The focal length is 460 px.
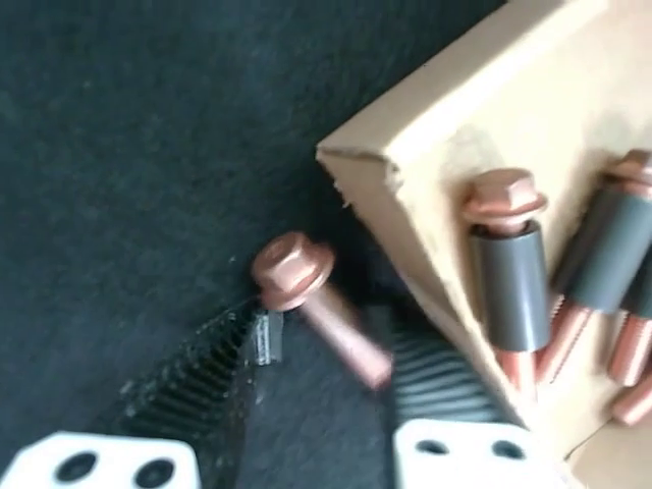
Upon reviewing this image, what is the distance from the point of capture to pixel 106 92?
109mm

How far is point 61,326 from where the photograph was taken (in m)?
0.12

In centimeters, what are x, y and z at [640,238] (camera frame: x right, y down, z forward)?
(8.5, 0.0, 12.2)

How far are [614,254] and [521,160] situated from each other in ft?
0.12

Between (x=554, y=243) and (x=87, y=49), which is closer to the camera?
(x=87, y=49)

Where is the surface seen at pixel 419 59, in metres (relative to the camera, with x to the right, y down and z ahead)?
(0.028, -0.048, 0.125)

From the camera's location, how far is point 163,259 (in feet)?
0.40

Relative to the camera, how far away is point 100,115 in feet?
0.36

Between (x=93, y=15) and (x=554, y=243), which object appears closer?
(x=93, y=15)

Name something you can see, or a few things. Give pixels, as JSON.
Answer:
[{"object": "cardboard box", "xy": [438, 132]}]

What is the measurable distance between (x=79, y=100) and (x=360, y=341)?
8.9 centimetres

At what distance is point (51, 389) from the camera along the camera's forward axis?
12.2 cm

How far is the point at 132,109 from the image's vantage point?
111 millimetres

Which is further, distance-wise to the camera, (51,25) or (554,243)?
(554,243)

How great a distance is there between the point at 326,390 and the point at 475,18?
4.53 inches

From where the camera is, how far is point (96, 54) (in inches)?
4.19

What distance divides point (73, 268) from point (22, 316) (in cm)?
1.7

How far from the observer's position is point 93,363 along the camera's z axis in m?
0.12
